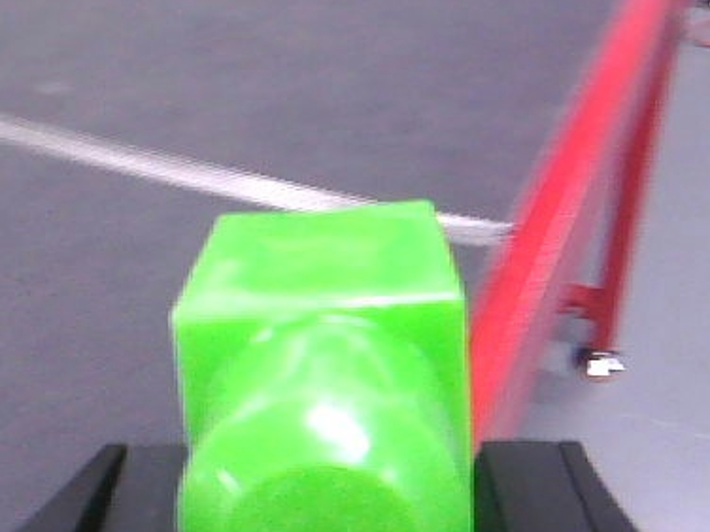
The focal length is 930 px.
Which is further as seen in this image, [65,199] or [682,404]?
[682,404]

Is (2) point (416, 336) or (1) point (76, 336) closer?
(2) point (416, 336)

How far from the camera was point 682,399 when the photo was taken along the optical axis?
154.5 centimetres

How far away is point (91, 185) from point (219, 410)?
67.3 cm

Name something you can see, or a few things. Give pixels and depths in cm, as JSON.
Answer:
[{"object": "bright green block", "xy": [320, 374], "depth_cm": 9.8}]

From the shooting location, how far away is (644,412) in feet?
5.020

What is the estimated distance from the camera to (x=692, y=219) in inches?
72.93

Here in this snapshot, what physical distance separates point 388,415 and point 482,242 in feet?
1.834

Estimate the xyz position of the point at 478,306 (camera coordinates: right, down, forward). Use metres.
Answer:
(0.078, 0.026, 0.599)

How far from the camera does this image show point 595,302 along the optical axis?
1502mm

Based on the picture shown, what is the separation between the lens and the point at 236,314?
10.7cm

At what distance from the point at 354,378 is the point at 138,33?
35.20 inches

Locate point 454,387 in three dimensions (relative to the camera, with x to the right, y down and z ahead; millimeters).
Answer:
(12, 14, 111)

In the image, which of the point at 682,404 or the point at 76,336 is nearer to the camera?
the point at 76,336

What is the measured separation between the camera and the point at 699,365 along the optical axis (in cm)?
159.2

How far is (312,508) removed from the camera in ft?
0.301

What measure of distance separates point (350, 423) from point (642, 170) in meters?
1.298

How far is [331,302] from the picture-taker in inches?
4.16
